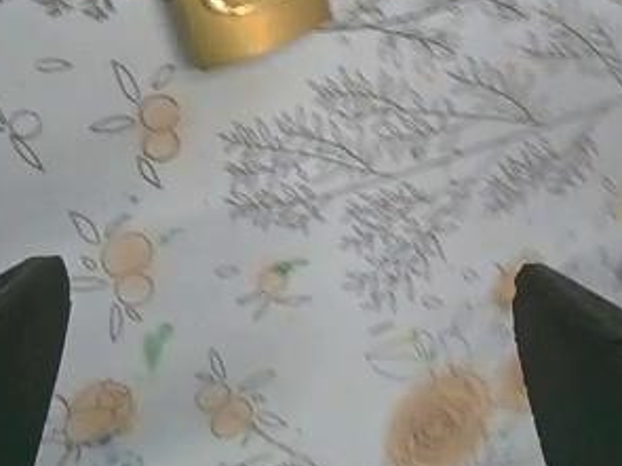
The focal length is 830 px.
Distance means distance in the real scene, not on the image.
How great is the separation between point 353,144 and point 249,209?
34mm

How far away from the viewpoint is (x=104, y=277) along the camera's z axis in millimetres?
206

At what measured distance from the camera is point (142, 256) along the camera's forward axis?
8.24 inches

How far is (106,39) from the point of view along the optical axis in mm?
188

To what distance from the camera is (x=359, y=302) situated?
24.6 centimetres

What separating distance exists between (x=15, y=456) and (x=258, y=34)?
108 mm

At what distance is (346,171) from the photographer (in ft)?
0.754

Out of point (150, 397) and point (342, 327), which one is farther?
point (342, 327)

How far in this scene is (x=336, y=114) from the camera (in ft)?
0.730

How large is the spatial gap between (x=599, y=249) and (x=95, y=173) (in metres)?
0.178

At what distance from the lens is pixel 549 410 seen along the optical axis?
13.3 cm

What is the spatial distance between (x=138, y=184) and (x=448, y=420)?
0.454 ft

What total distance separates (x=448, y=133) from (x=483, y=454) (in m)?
0.119

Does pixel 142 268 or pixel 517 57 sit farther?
pixel 517 57

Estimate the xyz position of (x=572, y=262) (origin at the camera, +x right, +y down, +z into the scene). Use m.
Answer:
(0.089, 0.010, 0.284)

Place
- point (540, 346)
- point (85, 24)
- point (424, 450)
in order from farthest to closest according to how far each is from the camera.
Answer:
point (424, 450)
point (85, 24)
point (540, 346)

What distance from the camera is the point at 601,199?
281 mm

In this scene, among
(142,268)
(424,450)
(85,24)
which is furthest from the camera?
(424,450)

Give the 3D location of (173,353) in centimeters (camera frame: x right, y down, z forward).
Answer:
(-3.7, 3.2, 22.3)

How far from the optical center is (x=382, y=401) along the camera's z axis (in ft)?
0.863

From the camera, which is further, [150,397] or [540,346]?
[150,397]

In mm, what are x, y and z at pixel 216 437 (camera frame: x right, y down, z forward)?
(-27, 58, 238)
